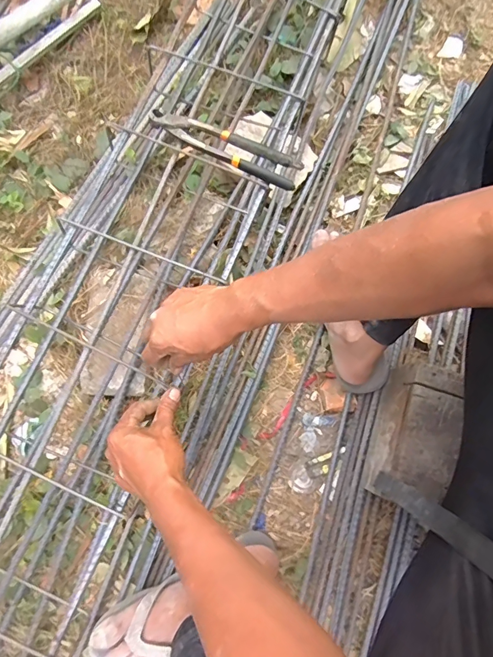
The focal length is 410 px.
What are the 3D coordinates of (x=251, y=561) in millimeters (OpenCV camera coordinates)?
(4, 189, 330)

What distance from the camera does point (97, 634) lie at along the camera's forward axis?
53.4cm

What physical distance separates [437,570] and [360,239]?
28.2 cm

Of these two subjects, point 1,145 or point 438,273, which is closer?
point 438,273

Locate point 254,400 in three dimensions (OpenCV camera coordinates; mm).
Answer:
(14, 118, 667)

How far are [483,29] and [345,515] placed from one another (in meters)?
0.970

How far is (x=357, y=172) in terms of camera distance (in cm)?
76.1

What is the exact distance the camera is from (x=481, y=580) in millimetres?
307

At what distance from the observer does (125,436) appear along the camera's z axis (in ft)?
1.456

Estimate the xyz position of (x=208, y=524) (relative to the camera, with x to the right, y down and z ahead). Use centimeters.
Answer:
(-3.4, 17.6, 36.4)

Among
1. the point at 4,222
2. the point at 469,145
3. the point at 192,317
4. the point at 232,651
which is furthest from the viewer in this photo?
the point at 4,222

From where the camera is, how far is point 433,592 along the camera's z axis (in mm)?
327

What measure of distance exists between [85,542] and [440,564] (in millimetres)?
503

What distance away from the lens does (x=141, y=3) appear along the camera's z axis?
0.848m

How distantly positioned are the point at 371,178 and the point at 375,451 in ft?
1.587

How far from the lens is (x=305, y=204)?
73.5 cm

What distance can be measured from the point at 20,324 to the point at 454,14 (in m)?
1.008

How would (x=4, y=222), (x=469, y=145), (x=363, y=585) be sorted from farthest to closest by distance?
(x=4, y=222), (x=363, y=585), (x=469, y=145)

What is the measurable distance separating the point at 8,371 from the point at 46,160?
15.89 inches

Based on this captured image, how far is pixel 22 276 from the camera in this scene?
27.95 inches

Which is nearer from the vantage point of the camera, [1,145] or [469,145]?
[469,145]

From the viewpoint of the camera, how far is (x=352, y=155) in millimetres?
766
